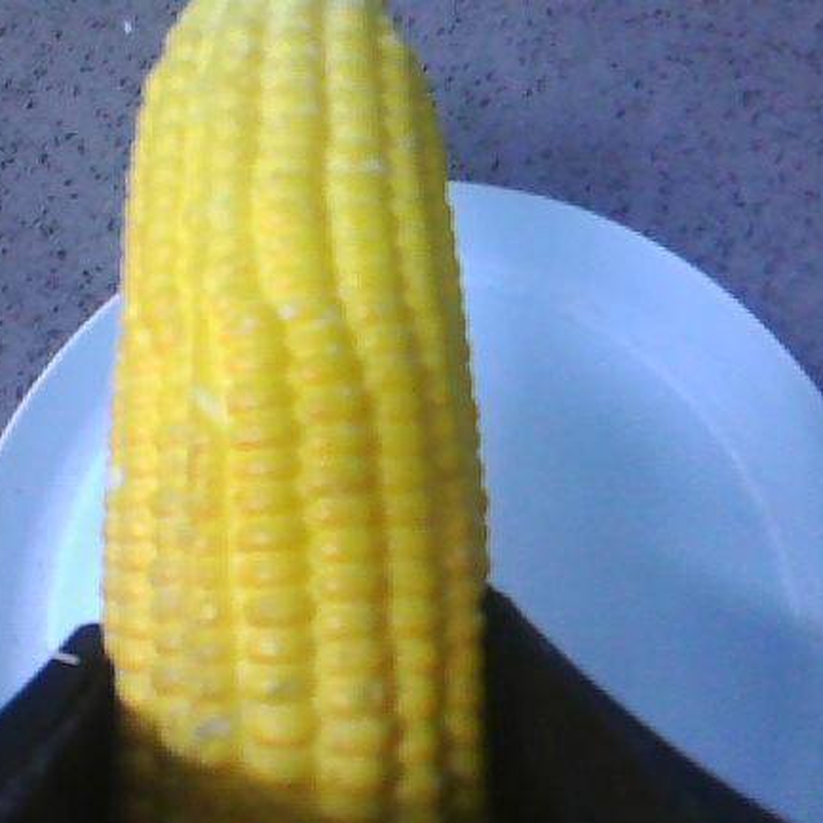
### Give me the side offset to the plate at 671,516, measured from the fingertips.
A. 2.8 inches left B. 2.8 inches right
B. 2.8 inches right

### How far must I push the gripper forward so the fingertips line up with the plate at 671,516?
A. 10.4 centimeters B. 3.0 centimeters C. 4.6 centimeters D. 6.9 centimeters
D. 6.9 centimeters

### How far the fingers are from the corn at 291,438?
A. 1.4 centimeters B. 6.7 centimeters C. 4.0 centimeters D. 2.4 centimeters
C. 4.0 centimeters

